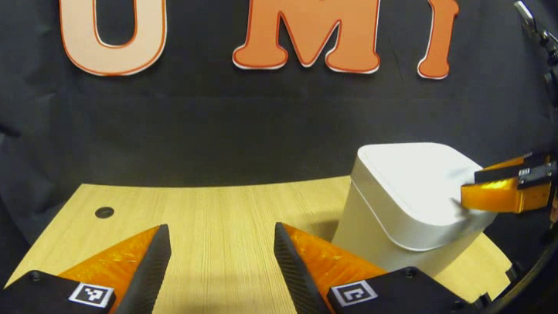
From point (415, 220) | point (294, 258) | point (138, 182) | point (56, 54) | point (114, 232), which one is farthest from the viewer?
point (138, 182)

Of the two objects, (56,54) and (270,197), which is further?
(270,197)

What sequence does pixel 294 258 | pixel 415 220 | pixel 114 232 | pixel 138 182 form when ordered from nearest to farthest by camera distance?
pixel 294 258 < pixel 415 220 < pixel 114 232 < pixel 138 182

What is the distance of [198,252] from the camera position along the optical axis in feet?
1.585

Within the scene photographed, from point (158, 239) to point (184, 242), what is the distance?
441 millimetres

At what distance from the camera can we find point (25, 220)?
388mm

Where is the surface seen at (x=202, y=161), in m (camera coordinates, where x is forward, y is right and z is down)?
(0.627, -0.200, 0.016)

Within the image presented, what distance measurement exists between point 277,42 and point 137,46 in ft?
0.972

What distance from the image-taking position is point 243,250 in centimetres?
50.9

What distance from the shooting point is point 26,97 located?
0.328m

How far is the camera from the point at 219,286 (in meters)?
0.409

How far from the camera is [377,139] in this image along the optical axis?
723mm

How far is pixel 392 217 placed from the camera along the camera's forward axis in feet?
0.865

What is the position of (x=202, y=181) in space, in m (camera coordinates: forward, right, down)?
(0.676, -0.214, 0.083)

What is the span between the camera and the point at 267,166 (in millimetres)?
692

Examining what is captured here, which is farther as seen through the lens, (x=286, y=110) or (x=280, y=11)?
(x=286, y=110)

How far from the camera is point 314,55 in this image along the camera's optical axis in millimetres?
506

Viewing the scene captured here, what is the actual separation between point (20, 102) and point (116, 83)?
27.6cm

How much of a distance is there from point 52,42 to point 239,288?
71.9 cm

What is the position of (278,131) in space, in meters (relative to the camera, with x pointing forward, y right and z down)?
(0.620, 0.000, -0.071)

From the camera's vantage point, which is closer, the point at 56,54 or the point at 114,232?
the point at 56,54

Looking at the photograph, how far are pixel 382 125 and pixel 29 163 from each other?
101.9 cm

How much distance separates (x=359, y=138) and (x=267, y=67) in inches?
14.59
